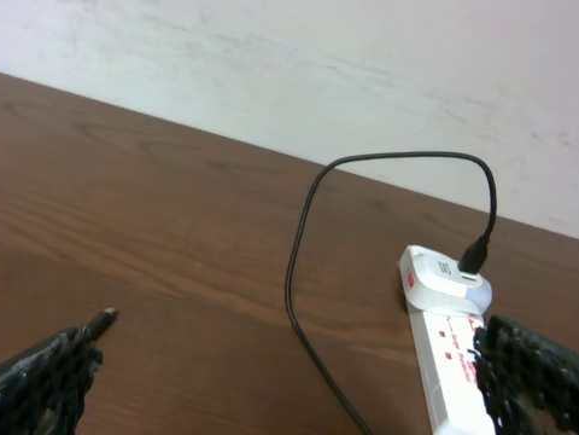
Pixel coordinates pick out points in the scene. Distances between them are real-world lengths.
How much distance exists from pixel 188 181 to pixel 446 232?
0.343 meters

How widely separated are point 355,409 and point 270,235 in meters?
0.200

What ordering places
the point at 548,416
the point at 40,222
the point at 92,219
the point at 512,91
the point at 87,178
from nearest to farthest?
the point at 548,416, the point at 40,222, the point at 92,219, the point at 87,178, the point at 512,91

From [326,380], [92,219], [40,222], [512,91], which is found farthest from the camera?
[512,91]

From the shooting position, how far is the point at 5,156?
1.379 feet

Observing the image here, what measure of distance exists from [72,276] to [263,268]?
0.163m

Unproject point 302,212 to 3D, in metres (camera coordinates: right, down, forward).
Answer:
(0.015, -0.007, 0.480)

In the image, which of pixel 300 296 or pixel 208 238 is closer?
pixel 300 296

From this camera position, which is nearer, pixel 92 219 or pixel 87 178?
pixel 92 219

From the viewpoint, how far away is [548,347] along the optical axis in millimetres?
74

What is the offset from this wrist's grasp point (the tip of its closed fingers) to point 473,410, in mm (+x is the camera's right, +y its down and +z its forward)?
(128, 95, 173)

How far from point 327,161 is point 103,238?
0.365 m

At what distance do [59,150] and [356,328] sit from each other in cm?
39.6

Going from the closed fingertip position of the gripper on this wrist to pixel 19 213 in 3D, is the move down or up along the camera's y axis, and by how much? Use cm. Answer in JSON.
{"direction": "up", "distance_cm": 3.8}

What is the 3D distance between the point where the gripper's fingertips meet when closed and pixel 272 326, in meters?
0.228

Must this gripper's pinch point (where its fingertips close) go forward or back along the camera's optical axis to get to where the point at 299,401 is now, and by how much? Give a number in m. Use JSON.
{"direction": "forward", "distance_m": 0.172}

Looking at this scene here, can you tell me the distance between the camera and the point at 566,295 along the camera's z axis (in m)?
0.472

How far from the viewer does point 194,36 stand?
0.546m

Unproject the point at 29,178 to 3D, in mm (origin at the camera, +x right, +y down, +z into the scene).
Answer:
(-273, -41, 398)

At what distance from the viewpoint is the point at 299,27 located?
1.724 ft

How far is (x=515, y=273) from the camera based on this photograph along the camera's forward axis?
486mm

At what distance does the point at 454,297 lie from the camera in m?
0.328

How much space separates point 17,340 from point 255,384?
16.1 centimetres

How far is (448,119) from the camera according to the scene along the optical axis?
56.2 cm

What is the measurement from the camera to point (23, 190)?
381 millimetres

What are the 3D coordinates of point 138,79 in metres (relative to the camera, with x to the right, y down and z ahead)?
(-0.231, -0.211, 0.585)

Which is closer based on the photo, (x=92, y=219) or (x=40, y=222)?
(x=40, y=222)
